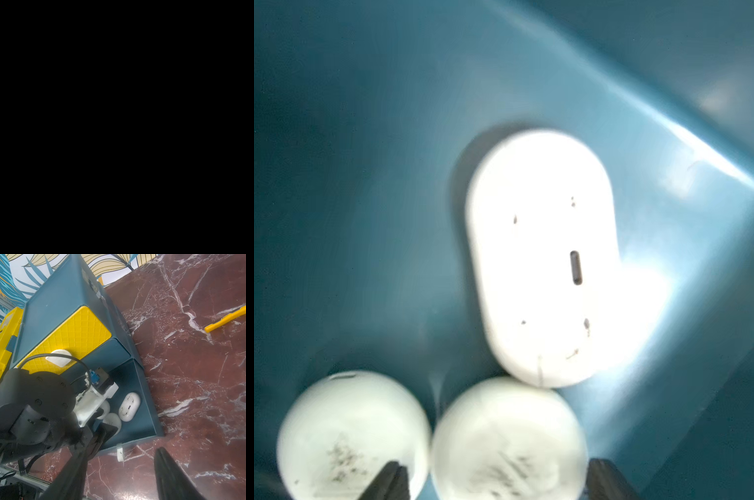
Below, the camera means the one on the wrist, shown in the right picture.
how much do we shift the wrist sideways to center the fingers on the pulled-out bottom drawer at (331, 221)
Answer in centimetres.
left by 5.5 centimetres
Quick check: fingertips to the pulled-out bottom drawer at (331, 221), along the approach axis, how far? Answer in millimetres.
45 millimetres
